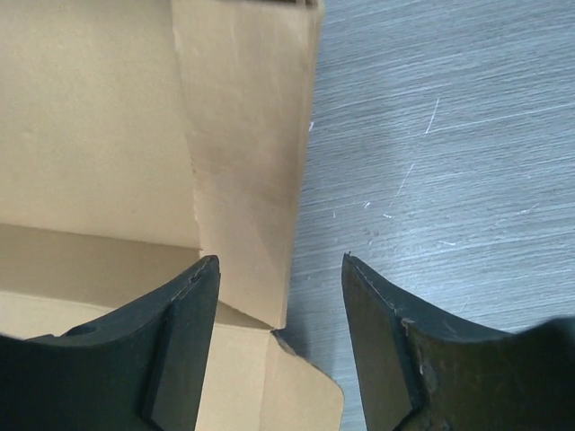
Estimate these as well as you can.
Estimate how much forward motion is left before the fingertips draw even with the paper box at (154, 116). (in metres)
0.125m
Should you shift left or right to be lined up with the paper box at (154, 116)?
Left
